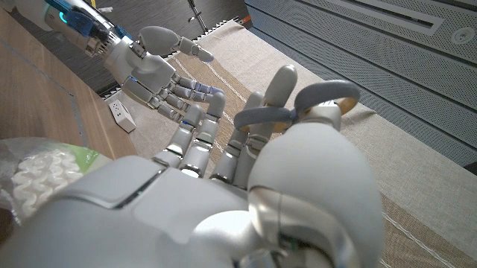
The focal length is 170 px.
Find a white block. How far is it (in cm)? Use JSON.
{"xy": [120, 112], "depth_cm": 74.2}
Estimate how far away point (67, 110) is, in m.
0.435
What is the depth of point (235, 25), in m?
1.017
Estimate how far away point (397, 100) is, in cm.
121.3
